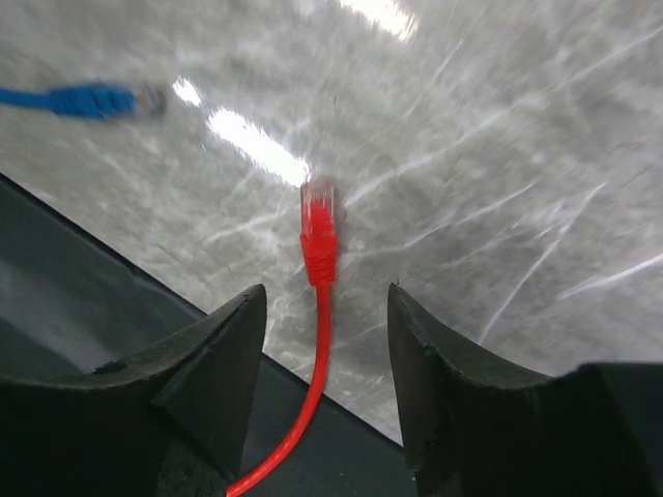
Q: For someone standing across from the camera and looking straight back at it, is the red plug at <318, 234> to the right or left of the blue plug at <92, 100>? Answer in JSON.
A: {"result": "left"}
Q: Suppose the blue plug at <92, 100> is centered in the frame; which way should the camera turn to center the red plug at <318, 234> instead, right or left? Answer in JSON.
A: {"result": "right"}
